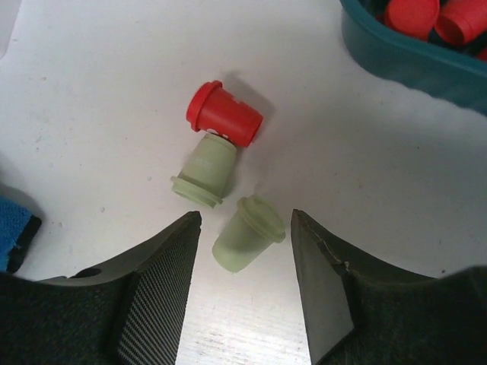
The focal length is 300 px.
how much distance between gripper fingers and the dark teal storage basket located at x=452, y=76
12.4 cm
